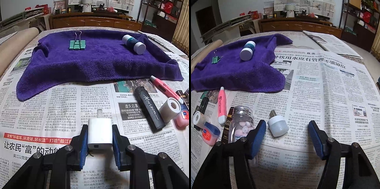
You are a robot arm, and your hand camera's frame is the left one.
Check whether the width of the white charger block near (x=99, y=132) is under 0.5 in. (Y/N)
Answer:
N
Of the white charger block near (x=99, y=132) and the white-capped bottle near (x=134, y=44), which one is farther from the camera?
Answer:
The white-capped bottle
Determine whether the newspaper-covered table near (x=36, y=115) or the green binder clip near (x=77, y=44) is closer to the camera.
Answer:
The newspaper-covered table
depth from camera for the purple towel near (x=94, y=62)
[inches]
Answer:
About 6.3 in
